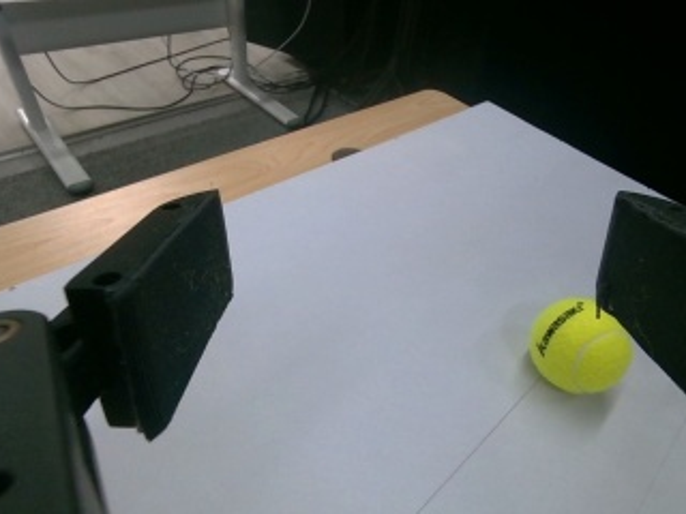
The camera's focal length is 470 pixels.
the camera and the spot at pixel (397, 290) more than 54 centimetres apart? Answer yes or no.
no
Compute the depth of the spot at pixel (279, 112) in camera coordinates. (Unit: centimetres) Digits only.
191.4
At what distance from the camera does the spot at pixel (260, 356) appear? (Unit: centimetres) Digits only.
32.7
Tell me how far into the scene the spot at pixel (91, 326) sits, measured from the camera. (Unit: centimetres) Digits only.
7.0
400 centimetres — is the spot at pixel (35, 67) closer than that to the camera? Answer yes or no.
yes
